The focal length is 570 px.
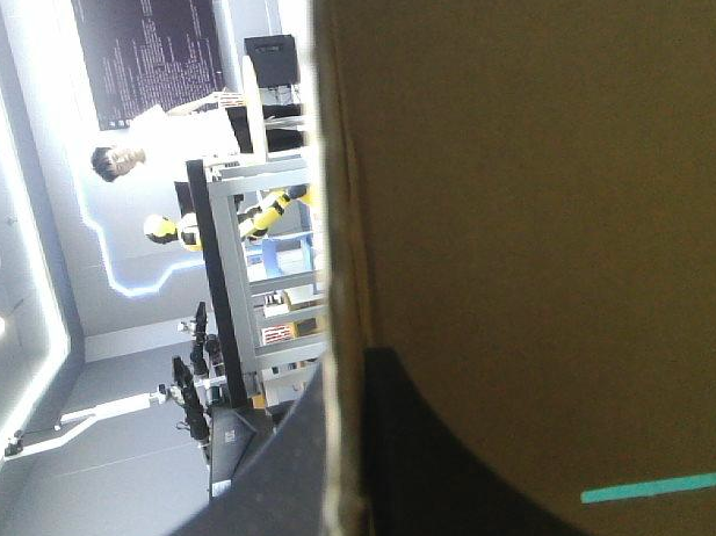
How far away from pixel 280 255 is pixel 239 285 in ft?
9.227

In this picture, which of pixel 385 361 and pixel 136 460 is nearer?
pixel 385 361

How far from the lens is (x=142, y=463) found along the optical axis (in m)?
4.370

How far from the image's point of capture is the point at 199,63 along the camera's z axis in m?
4.615

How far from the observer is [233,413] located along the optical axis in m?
1.899

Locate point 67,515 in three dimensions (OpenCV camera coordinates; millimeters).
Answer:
(-1946, 1661, 3957)

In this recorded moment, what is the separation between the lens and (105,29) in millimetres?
4455

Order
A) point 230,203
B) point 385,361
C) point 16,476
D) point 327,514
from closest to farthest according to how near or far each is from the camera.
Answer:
1. point 327,514
2. point 385,361
3. point 230,203
4. point 16,476

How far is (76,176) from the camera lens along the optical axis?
4972mm

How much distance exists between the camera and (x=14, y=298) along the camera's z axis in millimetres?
4622

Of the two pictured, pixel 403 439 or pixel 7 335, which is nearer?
pixel 403 439

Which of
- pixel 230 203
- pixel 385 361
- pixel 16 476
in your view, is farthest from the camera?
pixel 16 476

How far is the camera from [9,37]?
4.515 meters

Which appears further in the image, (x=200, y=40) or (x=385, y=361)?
(x=200, y=40)

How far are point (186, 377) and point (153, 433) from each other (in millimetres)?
2963

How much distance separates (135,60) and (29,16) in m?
0.866

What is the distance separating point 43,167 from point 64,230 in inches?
22.74

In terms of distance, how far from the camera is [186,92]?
4.692 meters

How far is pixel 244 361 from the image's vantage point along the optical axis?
1.929 meters

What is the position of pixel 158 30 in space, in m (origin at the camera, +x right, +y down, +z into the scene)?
(-1.583, -1.887, 4.490)

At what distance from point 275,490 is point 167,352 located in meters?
5.945

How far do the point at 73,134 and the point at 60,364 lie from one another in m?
1.998

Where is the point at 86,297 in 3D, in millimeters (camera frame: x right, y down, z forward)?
(-2550, 275, 5429)
